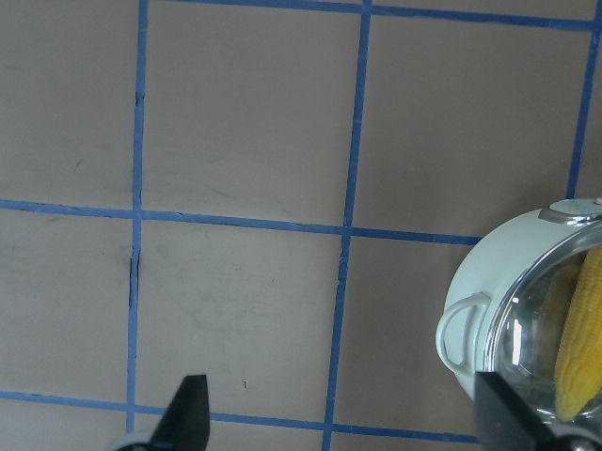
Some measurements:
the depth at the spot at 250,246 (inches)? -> 19.6in
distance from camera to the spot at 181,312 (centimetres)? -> 51.1cm
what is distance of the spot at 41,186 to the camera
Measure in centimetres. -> 49.9cm
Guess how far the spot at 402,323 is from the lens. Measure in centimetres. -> 50.3cm
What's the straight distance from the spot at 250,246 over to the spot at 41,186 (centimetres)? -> 25.0cm
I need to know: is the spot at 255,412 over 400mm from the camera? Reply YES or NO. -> YES
